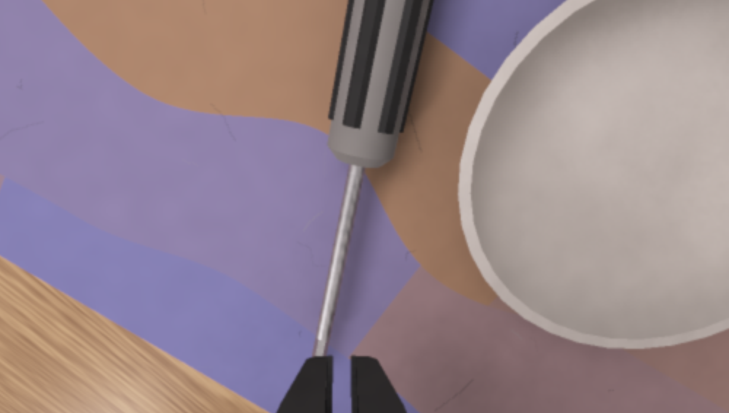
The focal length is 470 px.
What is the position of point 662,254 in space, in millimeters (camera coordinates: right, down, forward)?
(86, 14, 141)

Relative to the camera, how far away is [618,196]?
0.138 m

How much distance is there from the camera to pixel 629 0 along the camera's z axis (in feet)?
0.374

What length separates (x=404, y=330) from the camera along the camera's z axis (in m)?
0.158

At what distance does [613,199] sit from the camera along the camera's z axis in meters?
0.139

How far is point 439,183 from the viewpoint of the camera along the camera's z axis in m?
0.144

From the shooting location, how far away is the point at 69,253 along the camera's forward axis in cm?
15.5

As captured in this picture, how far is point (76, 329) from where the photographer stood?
16.6 cm

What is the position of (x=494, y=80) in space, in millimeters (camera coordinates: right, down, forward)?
(29, -28, 112)

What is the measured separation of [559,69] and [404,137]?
0.043 m

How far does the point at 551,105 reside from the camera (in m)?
0.132
